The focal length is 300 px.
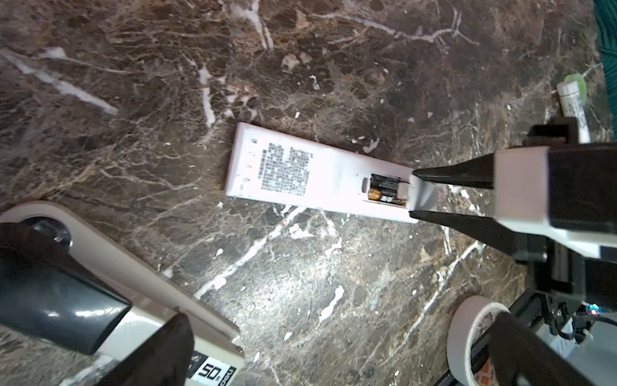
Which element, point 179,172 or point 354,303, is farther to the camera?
point 354,303

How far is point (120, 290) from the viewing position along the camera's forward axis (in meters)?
0.172

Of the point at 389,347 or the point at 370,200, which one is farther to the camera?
the point at 389,347

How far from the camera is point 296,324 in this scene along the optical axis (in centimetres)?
26.1

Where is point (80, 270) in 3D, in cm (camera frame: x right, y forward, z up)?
(-10.3, 15.5, -3.2)

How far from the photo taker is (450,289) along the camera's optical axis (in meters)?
0.338

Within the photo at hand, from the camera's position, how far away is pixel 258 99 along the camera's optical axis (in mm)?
234

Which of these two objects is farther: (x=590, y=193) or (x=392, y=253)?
(x=392, y=253)

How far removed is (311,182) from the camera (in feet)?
0.776

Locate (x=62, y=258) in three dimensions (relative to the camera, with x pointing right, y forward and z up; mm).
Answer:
(-109, 152, -26)

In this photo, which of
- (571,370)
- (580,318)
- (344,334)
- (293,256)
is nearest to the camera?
(571,370)

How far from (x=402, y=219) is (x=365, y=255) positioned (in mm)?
46

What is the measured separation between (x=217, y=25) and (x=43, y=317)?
0.182 meters

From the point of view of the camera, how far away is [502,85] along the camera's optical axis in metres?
0.361

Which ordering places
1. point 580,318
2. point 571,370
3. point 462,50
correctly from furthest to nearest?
point 580,318
point 462,50
point 571,370

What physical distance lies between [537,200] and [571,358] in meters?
0.518

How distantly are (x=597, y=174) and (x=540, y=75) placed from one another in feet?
1.351

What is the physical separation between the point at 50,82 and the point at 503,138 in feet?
1.447

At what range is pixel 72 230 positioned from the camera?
0.621 ft

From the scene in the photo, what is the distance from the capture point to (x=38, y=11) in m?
0.179

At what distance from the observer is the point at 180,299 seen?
21.6 cm

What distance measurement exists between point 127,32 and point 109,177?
0.086 m

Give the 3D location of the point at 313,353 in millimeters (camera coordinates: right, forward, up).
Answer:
(6, 270, -123)
